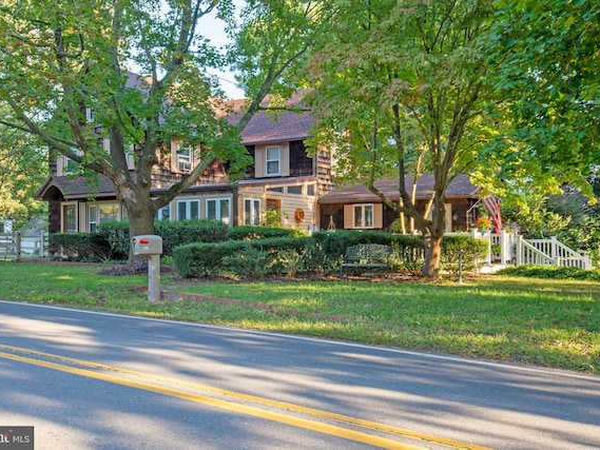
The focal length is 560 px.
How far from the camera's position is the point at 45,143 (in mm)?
17993

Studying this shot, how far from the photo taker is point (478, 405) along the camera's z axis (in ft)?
17.3

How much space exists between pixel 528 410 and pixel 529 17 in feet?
20.6

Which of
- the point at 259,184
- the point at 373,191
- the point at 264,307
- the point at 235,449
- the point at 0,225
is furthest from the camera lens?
the point at 0,225

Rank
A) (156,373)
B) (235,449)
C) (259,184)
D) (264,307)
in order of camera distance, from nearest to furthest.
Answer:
(235,449) → (156,373) → (264,307) → (259,184)

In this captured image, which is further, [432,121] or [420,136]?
[420,136]

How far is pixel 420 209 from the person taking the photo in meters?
29.5

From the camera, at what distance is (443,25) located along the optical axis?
14057 millimetres

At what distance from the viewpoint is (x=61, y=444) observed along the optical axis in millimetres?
4104

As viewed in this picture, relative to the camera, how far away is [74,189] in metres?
30.2

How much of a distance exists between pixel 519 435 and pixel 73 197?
29.6 metres

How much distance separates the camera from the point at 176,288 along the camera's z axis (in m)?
13.8

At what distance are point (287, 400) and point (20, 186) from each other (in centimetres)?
2802

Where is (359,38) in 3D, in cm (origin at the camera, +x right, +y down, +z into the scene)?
(145, -460, 1384)

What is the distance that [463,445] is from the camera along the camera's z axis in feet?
13.9

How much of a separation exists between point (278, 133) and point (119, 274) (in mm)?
16215

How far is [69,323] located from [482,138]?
485 inches

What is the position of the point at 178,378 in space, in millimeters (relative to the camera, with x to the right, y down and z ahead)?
(-1284, 1630, 5946)

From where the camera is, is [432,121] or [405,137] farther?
[405,137]

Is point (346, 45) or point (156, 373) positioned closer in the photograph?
point (156, 373)

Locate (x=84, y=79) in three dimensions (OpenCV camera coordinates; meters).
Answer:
(-5.68, -3.84, 14.83)

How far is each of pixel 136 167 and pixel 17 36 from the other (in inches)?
229

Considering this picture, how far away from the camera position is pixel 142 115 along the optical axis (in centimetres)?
1575
